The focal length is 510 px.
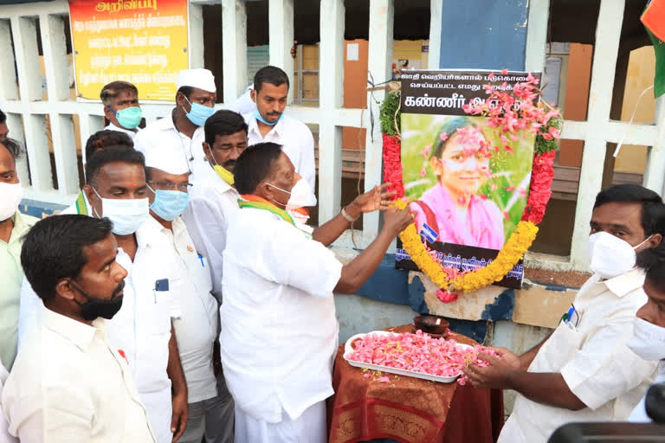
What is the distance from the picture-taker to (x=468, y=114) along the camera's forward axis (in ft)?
10.5

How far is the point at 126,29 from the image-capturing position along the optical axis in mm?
4605

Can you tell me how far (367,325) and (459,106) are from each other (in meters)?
1.84

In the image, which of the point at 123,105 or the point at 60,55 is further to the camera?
the point at 60,55

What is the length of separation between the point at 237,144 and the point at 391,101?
1067 millimetres

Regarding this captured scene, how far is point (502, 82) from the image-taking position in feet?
10.0

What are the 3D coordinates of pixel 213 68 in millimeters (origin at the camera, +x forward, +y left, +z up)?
(7910, 1836, 2357)

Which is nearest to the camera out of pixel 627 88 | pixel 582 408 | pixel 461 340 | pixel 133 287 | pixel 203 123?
pixel 582 408

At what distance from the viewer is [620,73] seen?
738cm

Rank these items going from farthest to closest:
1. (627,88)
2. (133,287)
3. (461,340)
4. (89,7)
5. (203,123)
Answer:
(627,88) > (89,7) > (203,123) > (461,340) > (133,287)

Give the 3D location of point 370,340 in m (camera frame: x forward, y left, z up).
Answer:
(3.01, -0.22, -0.70)

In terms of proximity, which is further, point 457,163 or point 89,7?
point 89,7

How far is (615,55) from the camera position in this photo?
3.15 metres

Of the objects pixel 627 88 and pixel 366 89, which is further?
pixel 627 88

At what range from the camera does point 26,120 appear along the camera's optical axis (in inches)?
214

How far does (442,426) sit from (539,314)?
4.42 feet

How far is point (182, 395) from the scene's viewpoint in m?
2.64

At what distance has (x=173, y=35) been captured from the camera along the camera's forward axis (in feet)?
14.5

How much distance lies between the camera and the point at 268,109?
3721mm

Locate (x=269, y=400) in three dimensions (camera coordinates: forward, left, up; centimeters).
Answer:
(243, 30, -85)

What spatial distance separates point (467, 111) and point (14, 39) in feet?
15.8

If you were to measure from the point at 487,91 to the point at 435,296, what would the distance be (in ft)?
4.67

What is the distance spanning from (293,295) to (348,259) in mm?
1676
